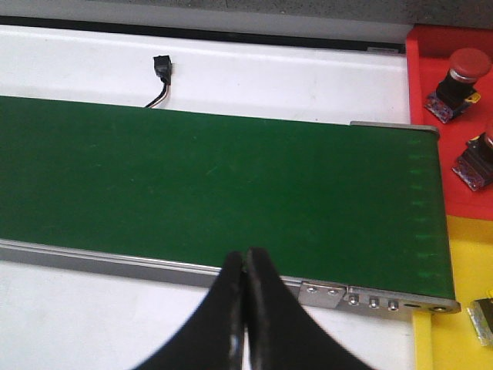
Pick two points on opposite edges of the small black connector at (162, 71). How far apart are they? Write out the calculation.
Real size ~ 3.4 cm
Opposite edges: (162, 55), (162, 81)
Apparent size = 81 - 55 = 26 px
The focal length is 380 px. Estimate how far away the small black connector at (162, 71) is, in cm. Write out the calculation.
Distance from the camera = focal length * real size / apparent size = 380 * 3.4 / 26 = 49.7 cm
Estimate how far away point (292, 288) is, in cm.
30.0
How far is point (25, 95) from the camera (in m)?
0.487
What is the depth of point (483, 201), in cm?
37.5
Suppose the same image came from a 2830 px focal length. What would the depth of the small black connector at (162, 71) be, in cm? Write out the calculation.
Distance from the camera = focal length * real size / apparent size = 2830 * 3.4 / 26 = 370.1 cm
